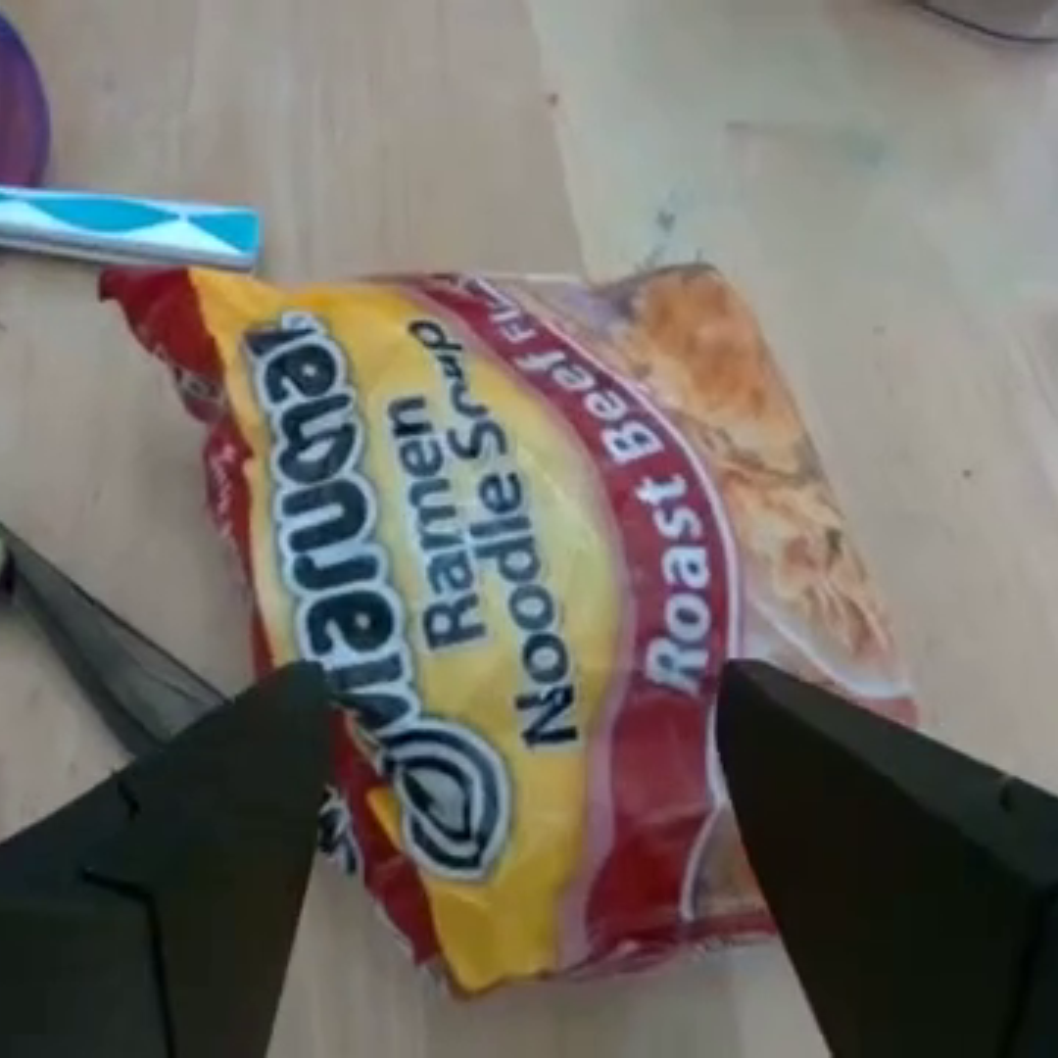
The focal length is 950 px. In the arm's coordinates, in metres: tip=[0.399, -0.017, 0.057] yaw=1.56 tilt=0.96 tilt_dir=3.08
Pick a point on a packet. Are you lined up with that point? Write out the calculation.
Packet: at (527, 633)
Going straight down, the gripper lands at: (504, 737)
Error right in the picture ≈ 0.003 m
Error up in the picture ≈ 0.013 m
Picture right, in the arm's axes = (cos(yaw), sin(yaw)) = (cos(1.56), sin(1.56)) = (0.011, 1.000)
Picture up, in the arm's axes = (-sin(yaw), cos(yaw)) = (-1.000, 0.011)
Move = error right × picture right + error up × picture up = 0.003 × (0.011, 1.000) + 0.013 × (-1.000, 0.011) = (-0.013, 0.003) m
Goal = tip + move = (0.399, -0.017) + (-0.013, 0.003) = (0.386, -0.014) m
Distance to move = √((-0.013)² + 0.003²) = 0.013 m
Lined up (within 0.02 m)? 0.013 < 0.02, so yes
